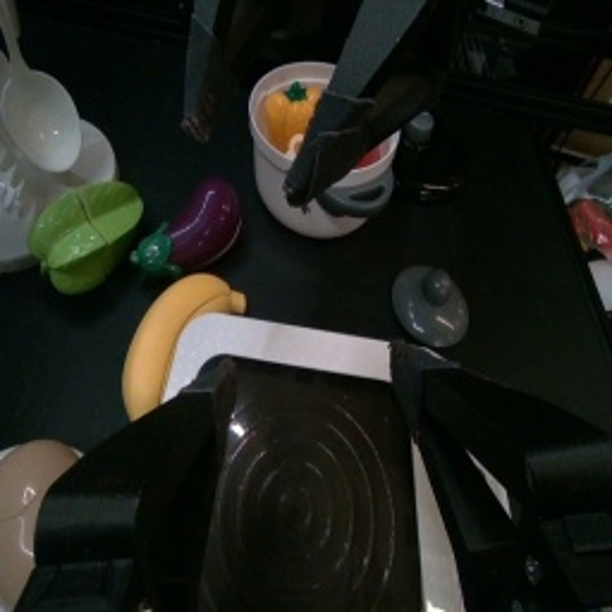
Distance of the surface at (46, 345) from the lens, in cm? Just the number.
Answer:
21.1
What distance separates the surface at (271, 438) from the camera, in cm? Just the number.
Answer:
16.8
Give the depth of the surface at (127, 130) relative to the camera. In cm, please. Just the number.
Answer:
30.6
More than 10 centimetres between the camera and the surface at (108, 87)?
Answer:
Yes.
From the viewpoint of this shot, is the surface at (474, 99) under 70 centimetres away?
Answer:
Yes.
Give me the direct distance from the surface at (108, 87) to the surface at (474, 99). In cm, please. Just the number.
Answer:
34.7
